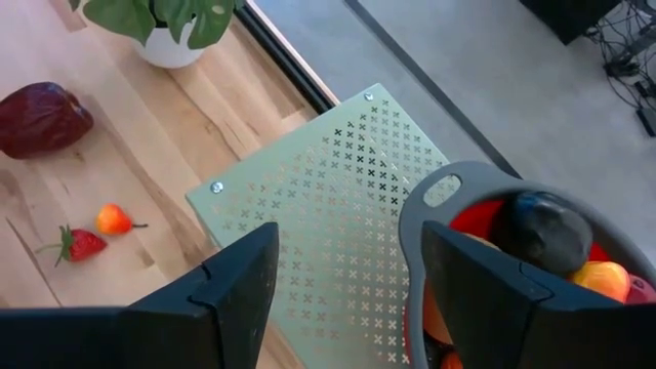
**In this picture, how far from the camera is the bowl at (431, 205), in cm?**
21.1

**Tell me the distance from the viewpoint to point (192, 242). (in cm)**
36.9

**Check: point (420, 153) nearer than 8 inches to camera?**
Nope

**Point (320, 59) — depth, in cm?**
163.4

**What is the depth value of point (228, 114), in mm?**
438

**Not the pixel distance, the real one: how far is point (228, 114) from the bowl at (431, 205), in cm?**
31.7

